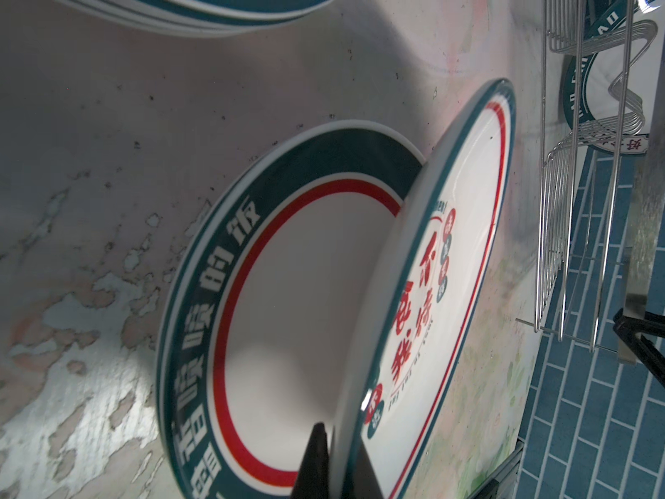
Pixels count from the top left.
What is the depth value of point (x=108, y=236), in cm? That's 9.9 cm.
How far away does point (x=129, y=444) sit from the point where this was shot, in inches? Close to 4.3 in.
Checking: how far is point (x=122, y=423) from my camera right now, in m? About 0.106 m from the camera.
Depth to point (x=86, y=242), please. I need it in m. The camera is 0.095 m from point (x=86, y=242).
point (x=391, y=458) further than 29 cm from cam No.
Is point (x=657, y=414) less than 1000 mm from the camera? Yes.
